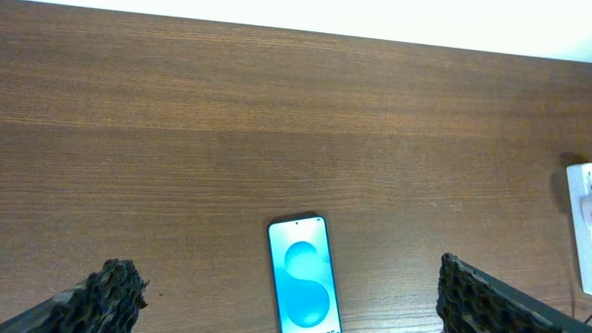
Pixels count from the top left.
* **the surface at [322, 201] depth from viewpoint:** 16.4 in
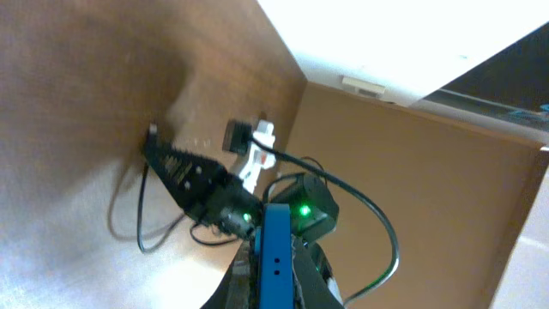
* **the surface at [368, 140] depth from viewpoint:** 39.9 in
